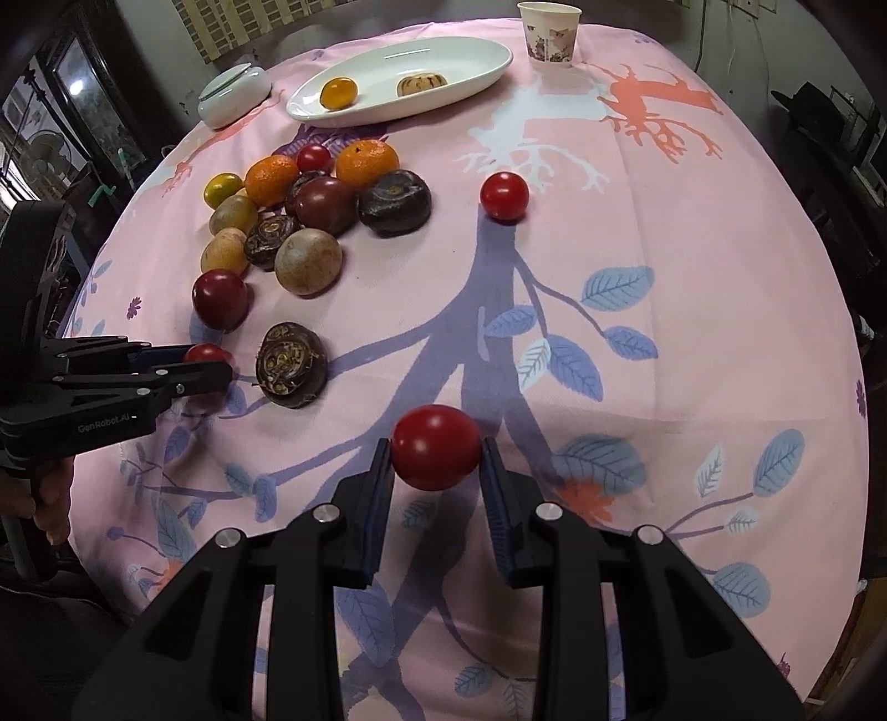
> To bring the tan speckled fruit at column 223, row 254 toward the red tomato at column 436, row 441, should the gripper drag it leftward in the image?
No
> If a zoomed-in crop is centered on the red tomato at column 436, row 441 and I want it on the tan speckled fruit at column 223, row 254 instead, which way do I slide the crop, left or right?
Left
